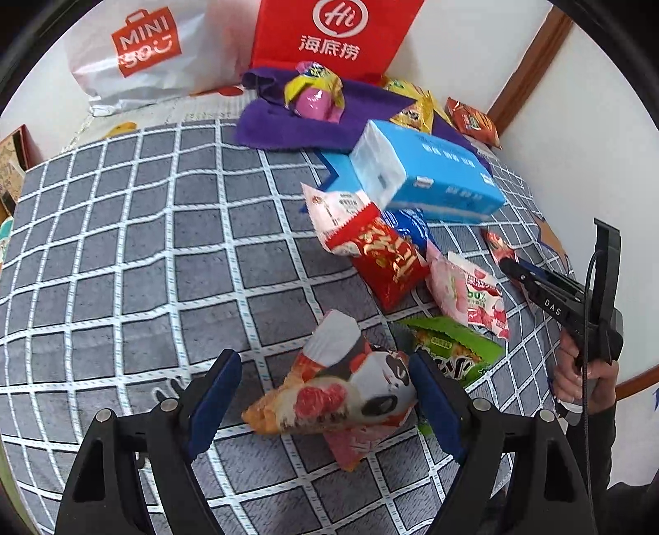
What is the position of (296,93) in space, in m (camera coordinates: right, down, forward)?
(-0.032, -0.216, 0.223)

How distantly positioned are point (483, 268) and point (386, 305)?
14.6 centimetres

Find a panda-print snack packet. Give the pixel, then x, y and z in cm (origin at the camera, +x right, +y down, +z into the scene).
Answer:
[341, 396], at (0.7, 4.4, 9.3)

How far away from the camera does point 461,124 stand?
0.458 m

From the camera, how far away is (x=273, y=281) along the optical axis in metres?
0.158

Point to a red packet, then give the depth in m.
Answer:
[387, 259], 0.159 m

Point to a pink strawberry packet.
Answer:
(469, 291)

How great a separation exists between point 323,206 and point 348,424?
13.7cm

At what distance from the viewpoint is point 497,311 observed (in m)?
0.175

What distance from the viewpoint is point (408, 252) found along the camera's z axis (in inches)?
6.49

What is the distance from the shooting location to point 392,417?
0.098 metres

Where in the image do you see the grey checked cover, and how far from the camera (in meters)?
[145,247], 0.142 meters

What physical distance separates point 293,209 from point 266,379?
128 mm

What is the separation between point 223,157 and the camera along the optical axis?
7.74 inches

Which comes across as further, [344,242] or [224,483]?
[344,242]

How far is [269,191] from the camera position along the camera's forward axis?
0.631ft

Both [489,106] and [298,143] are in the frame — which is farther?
[489,106]

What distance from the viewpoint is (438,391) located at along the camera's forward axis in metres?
0.079

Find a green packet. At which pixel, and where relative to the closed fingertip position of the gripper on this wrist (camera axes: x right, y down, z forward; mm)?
(453, 350), offset (67, -2, -15)

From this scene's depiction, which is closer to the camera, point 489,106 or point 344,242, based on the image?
point 344,242

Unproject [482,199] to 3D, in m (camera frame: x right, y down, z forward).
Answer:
(0.162, -0.088, 0.211)

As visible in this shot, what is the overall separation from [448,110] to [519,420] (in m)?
0.742
